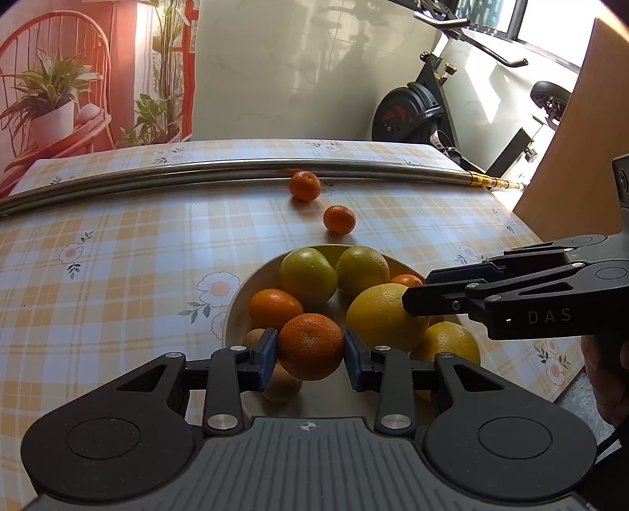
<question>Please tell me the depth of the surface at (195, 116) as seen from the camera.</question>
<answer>1193 mm</answer>
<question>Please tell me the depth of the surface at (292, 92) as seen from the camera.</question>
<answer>1295 mm</answer>
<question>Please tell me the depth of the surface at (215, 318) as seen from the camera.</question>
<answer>226 mm</answer>
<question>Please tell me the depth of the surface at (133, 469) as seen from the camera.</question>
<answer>40 mm</answer>
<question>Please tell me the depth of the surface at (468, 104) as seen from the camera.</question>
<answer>1122 mm</answer>
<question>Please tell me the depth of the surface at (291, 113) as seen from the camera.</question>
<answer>1377 mm</answer>
